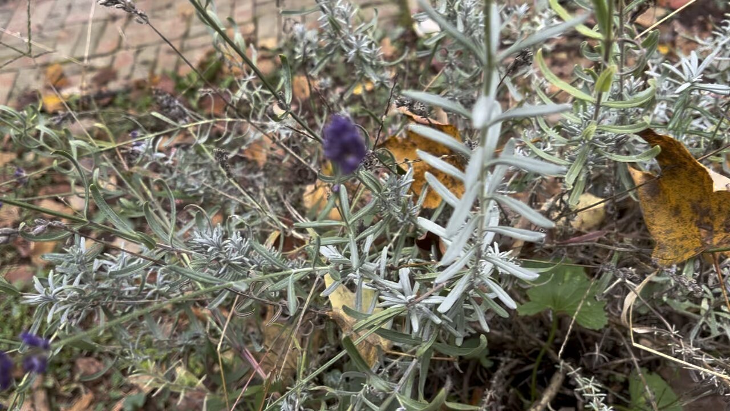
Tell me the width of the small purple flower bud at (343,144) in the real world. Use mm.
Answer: 15 mm
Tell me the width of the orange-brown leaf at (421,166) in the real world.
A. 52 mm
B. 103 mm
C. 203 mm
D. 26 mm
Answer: A.
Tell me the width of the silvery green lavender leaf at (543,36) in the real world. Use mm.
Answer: 4 mm
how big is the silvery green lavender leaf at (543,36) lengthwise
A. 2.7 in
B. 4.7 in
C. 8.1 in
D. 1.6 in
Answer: D.
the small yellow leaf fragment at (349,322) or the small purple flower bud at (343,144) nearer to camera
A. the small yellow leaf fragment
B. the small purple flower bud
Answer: B.
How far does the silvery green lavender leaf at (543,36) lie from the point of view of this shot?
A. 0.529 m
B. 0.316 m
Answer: B.
